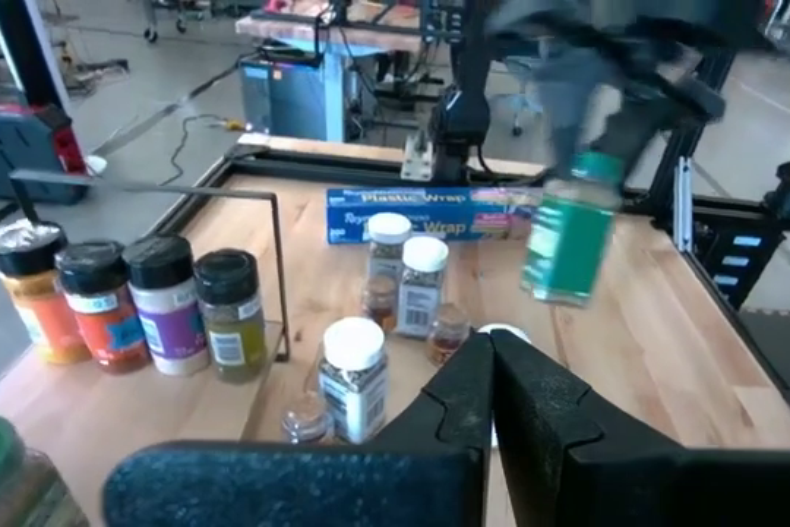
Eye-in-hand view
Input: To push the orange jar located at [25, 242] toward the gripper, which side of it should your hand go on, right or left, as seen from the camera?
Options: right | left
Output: left
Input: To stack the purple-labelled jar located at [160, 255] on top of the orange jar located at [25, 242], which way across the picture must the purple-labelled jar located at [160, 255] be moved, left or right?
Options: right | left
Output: left
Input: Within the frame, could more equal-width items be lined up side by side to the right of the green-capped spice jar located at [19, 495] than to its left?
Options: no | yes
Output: yes
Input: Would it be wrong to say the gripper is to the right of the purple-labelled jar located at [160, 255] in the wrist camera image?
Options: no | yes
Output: no
